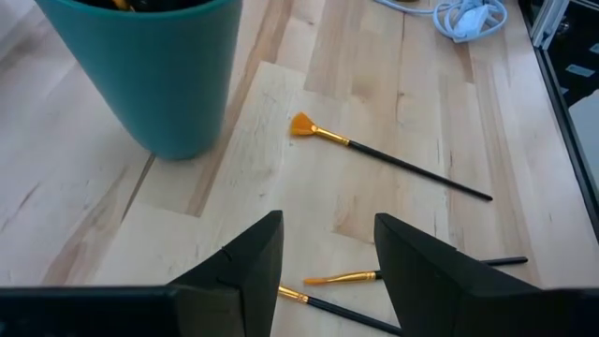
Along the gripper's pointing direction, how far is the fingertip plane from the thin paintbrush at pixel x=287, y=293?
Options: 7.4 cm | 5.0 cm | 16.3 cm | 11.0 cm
5.0 cm
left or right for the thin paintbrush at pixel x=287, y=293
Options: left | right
left
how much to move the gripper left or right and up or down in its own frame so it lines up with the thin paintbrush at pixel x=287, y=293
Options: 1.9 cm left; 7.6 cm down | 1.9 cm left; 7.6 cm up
1.9 cm left; 7.6 cm down
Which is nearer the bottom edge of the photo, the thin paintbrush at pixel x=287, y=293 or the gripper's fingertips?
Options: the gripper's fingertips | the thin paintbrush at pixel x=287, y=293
the thin paintbrush at pixel x=287, y=293
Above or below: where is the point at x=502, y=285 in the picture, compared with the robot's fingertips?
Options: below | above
below
